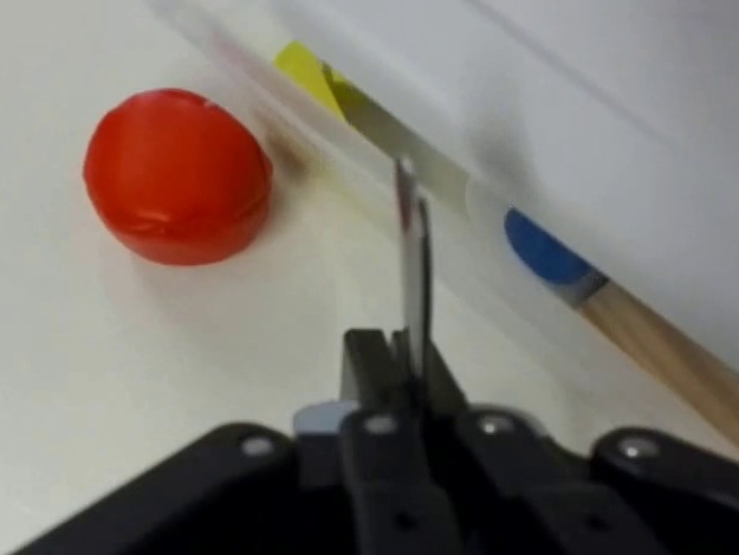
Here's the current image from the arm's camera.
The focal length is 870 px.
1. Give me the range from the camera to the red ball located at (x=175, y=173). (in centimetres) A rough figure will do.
Around 25 cm.
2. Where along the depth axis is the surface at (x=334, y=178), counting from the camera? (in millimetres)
303 mm from the camera.
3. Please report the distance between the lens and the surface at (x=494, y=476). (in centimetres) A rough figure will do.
Roughly 12 cm from the viewpoint.
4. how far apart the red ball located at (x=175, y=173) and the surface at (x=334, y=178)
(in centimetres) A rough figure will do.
I get 7 cm.
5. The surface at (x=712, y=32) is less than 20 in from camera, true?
Yes.
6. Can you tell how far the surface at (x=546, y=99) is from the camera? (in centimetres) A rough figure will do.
17 cm.
